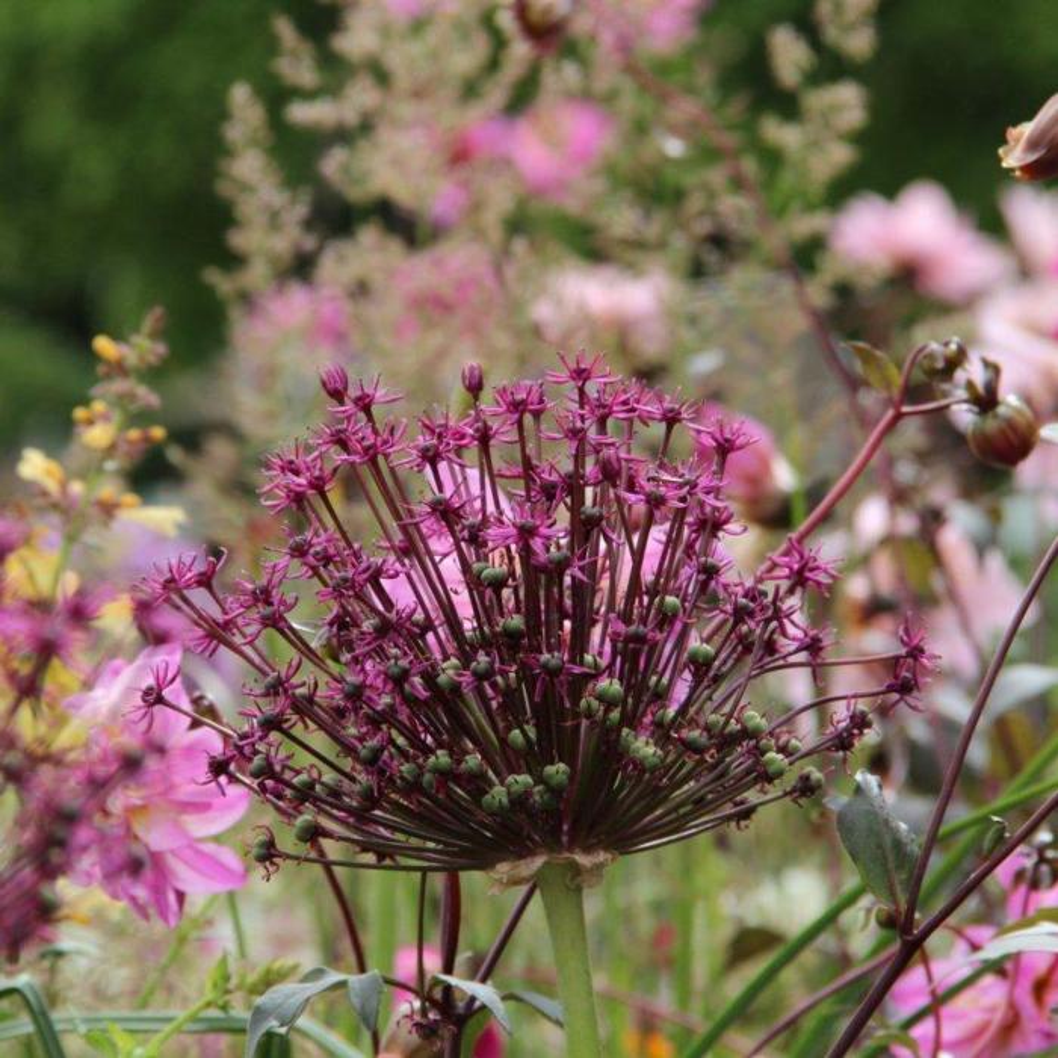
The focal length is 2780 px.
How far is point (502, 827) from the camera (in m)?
0.536
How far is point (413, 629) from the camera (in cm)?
53.7
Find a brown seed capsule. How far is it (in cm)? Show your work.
Pixel: (1004, 433)
Opposite edges: (974, 454), (1031, 411)
Apparent size = √((1031 - 974)² + (454 - 411)²) = 71 px
Actual size ≈ 1.6 cm
Distance from the camera = focal length × actual size / apparent size = 2780 × 1.6 / 71 = 62.6 cm
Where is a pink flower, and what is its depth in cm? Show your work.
Pixel: (156, 795)
Opposite edges: (138, 656), (174, 922)
Apparent size = √((174 - 138)² + (922 - 656)²) = 268 px
Actual size ≈ 5.8 cm
Distance from the camera = focal length × actual size / apparent size = 2780 × 5.8 / 268 = 60.2 cm
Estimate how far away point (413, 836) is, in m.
0.538
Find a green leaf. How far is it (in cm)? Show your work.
Pixel: (877, 841)
Opposite edges: (856, 773), (900, 907)
Apparent size = √((900 - 856)² + (907 - 773)²) = 141 px
Actual size ≈ 2.8 cm
Distance from the camera = focal length × actual size / apparent size = 2780 × 2.8 / 141 = 55.2 cm
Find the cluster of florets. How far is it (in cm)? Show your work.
Pixel: (517, 631)
Opposite edges: (142, 588), (916, 643)
Apparent size = √((916 - 142)² + (643 - 588)²) = 776 px
Actual size ≈ 15.1 cm
Distance from the camera = focal length × actual size / apparent size = 2780 × 15.1 / 776 = 54.1 cm
